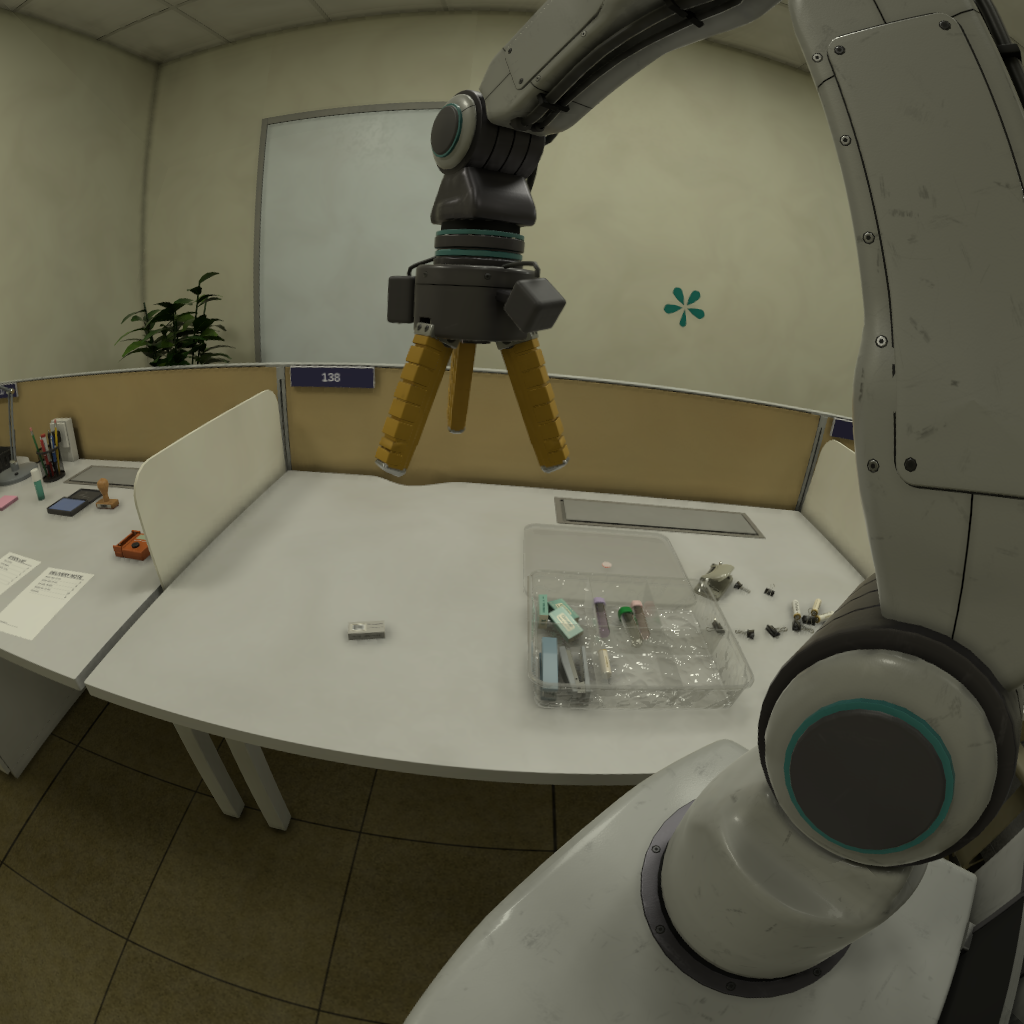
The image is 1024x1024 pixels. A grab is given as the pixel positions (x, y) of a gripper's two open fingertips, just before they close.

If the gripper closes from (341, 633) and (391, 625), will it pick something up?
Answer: Yes

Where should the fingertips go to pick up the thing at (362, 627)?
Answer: [[363, 649], [371, 617]]

